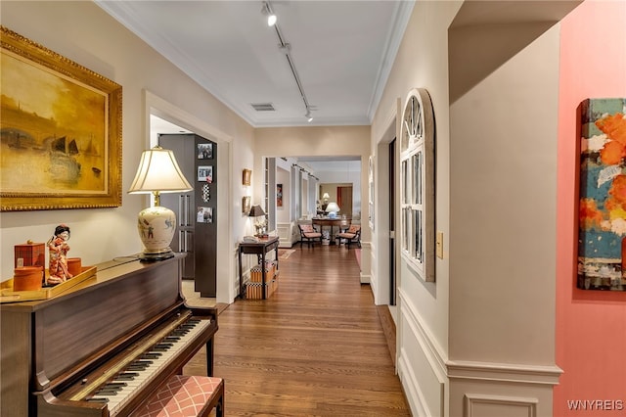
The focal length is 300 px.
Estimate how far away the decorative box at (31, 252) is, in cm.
128.6
